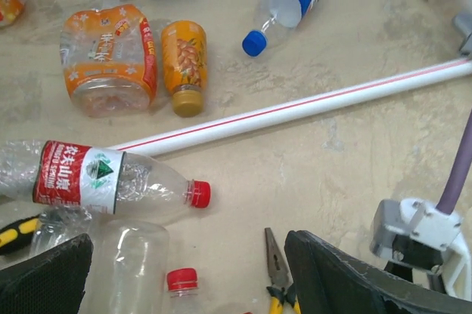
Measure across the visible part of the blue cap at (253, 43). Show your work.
Real size ≈ 3.1 cm
Opposite edges: (245, 52), (262, 35)
Apparent size = √((262 − 245)² + (52 − 35)²) = 24 px
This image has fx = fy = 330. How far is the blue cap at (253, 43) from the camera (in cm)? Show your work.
Distance = focal length × real size ÷ apparent size = 330 × 3.1 ÷ 24 = 42.6 cm
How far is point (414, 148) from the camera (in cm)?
44.0
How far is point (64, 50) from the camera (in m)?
0.413
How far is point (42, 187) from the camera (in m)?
0.332
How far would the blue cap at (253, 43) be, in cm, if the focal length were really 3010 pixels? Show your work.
Distance = focal length × real size ÷ apparent size = 3010 × 3.1 ÷ 24 = 388.8 cm
